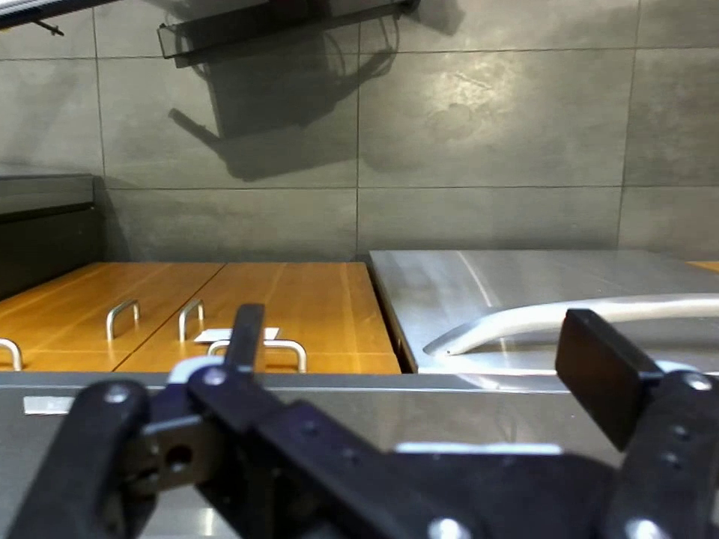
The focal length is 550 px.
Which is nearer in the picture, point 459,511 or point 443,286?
point 459,511

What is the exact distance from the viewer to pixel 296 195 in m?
1.20

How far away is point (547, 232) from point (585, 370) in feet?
3.86

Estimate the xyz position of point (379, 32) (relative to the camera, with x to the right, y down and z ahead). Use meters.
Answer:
(0.040, -0.496, 1.157)

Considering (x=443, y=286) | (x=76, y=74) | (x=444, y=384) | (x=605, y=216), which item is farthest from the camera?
(x=605, y=216)

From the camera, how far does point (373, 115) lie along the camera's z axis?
118.6 centimetres

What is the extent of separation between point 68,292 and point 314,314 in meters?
0.41

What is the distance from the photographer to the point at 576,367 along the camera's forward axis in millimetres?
156

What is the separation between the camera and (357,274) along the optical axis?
41.04 inches

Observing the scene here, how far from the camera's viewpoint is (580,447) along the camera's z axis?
0.49m

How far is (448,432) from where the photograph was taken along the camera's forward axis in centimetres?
48.1

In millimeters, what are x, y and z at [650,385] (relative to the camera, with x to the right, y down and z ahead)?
(65, 26, 129)

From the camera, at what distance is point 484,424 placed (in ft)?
1.58

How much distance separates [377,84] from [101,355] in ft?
2.73

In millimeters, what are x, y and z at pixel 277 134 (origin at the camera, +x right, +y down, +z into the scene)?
(-177, -291, 1171)

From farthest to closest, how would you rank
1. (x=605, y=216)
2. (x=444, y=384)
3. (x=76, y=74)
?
1. (x=605, y=216)
2. (x=76, y=74)
3. (x=444, y=384)

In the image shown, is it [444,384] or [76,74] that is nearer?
[444,384]

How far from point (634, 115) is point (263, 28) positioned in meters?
0.81

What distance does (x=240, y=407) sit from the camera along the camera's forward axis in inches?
4.04

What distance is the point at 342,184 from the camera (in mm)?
1204

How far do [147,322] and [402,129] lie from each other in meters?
0.72

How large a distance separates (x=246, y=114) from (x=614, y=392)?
44.20 inches
